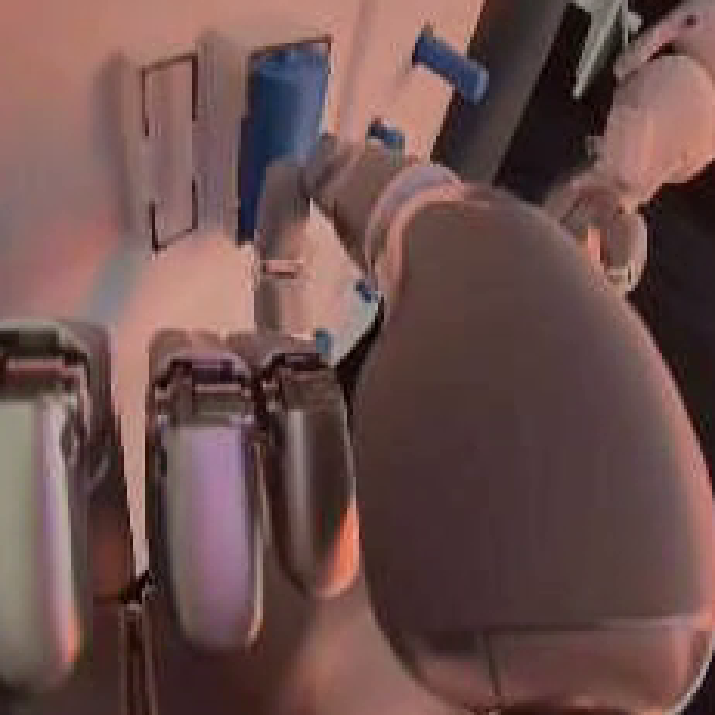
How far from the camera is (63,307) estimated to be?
123 millimetres

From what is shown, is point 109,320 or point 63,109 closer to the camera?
point 63,109

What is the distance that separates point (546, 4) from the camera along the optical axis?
0.41 m

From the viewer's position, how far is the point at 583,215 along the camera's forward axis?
30.9 cm

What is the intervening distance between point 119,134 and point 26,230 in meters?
0.04

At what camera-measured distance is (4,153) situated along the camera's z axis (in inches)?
3.10

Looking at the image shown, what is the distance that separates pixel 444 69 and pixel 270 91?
129 mm

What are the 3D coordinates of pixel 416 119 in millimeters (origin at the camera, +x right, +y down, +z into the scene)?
(43, -136, 276)

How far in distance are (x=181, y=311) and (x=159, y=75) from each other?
10.1 cm

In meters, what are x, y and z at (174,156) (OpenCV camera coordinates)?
(-0.059, -0.051, 0.120)

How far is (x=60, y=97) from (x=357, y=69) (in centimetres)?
14.4

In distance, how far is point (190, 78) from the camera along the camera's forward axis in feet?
0.35

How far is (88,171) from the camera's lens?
0.10m

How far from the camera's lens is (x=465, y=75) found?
0.650 ft

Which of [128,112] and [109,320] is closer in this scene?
[128,112]

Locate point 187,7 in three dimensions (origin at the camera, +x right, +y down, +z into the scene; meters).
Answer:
(-0.052, -0.083, 0.100)

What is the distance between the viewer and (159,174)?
11.9cm

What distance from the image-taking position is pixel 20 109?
0.251ft

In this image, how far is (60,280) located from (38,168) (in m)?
0.04

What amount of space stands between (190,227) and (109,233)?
0.099 ft
